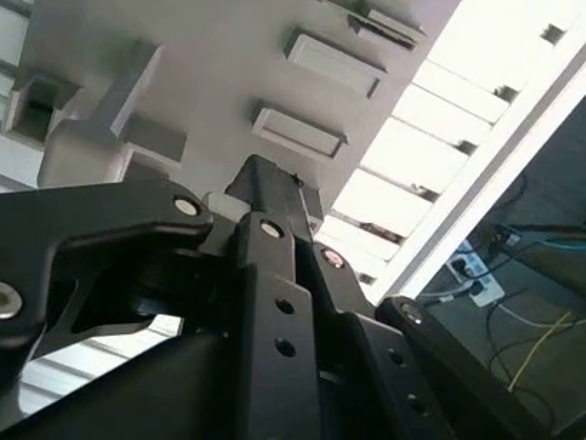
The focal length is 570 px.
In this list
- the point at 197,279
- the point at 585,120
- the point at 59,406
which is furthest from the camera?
the point at 585,120

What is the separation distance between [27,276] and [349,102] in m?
0.29

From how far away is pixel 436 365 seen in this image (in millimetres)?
113

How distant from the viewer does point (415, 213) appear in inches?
15.81

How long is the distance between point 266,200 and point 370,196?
254 millimetres

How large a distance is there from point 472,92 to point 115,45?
216mm

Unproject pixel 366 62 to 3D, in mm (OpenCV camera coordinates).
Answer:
(41, -89, 327)

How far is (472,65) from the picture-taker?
0.35m

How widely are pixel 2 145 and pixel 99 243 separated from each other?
0.31 m

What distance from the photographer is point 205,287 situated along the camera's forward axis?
115mm

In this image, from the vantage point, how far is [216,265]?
11.5cm

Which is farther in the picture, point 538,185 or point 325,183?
point 538,185

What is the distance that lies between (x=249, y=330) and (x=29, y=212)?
0.04 metres

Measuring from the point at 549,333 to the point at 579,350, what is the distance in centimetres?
12.3

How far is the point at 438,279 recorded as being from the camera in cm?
144.8

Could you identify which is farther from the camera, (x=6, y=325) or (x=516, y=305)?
(x=516, y=305)

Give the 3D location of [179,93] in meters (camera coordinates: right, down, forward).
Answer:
(-0.069, -0.076, 0.336)

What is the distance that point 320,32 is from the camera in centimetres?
32.2

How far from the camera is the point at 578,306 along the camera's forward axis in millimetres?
1486

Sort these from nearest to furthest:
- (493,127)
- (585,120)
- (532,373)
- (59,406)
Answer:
(59,406)
(493,127)
(585,120)
(532,373)

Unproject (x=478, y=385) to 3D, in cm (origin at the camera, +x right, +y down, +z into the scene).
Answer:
(3.4, 3.1, 11.1)

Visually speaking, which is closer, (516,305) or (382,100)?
(382,100)

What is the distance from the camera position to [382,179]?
0.39 meters
